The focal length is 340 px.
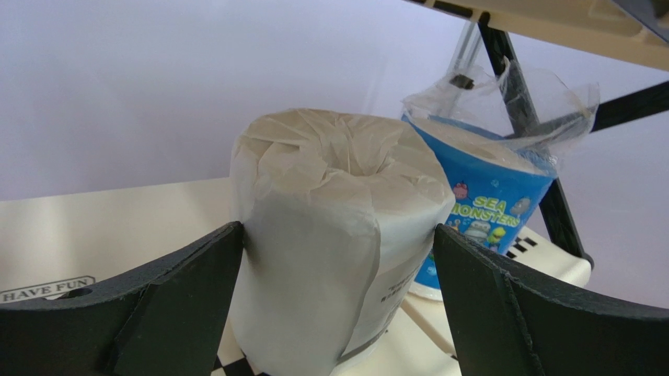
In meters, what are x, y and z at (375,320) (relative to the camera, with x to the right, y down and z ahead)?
(0.016, 0.056, 0.145)

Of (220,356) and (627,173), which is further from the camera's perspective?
(627,173)

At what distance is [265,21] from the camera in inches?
14.85

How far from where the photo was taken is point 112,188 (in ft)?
1.251

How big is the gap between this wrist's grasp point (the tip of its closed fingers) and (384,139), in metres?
0.047

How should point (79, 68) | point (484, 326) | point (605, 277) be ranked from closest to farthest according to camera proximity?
point (484, 326) → point (79, 68) → point (605, 277)

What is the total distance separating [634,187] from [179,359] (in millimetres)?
591

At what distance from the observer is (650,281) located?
0.469 m

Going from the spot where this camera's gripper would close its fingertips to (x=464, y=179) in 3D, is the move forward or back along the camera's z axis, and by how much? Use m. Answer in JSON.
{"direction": "forward", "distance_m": 0.052}

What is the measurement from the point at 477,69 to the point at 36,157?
402 mm

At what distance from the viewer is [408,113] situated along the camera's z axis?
0.742 ft

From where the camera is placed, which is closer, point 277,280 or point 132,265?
point 277,280

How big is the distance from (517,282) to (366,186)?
5.5cm

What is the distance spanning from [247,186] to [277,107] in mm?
351

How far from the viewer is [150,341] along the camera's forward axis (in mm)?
75

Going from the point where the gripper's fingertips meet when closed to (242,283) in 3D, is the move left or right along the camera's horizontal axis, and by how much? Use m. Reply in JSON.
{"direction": "left", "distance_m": 0.041}

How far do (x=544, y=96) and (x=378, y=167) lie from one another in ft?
0.470

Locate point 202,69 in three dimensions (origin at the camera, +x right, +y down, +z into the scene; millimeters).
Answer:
(-151, -134, 372)

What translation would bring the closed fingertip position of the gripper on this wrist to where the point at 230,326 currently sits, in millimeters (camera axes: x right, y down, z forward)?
(-60, 57, 41)

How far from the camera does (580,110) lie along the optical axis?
0.201m

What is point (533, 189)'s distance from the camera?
20.7 centimetres

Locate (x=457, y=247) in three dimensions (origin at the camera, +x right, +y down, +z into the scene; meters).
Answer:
(0.042, 0.020, 0.120)

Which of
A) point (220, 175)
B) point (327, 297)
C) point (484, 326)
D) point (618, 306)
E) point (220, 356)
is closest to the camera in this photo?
point (618, 306)

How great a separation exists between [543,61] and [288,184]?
577 millimetres

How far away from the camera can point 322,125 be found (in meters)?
0.148

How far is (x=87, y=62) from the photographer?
0.310 metres
